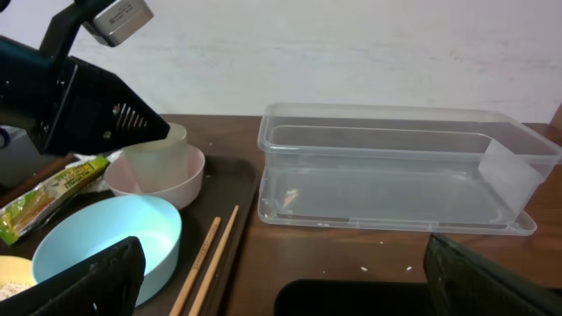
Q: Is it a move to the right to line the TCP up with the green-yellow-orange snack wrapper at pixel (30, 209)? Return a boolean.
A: False
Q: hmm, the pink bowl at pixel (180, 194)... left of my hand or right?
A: Left
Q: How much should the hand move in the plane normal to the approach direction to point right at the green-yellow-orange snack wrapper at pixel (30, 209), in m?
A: Left 0.284 metres and down 0.117 metres
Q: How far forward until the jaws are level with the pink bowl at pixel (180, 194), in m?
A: 0.206 metres
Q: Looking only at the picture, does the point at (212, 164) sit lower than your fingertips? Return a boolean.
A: False
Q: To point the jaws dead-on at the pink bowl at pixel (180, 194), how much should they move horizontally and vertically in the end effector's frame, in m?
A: Left 0.114 metres and down 0.104 metres
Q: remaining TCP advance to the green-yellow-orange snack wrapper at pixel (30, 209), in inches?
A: 7.6 inches
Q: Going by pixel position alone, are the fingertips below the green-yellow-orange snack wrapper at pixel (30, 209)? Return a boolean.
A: True
